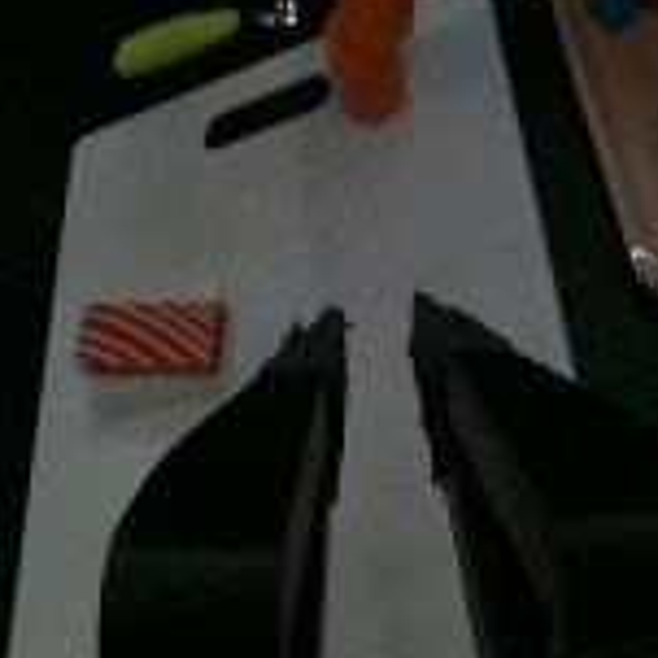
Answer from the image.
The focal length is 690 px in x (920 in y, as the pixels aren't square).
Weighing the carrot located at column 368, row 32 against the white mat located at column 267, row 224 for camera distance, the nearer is the carrot.
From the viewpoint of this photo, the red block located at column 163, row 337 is 327 millimeters away.
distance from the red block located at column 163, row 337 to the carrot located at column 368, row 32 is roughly 146 millimeters
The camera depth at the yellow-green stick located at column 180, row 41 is 439 millimeters.
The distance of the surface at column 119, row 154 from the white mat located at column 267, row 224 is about 127 millimeters.
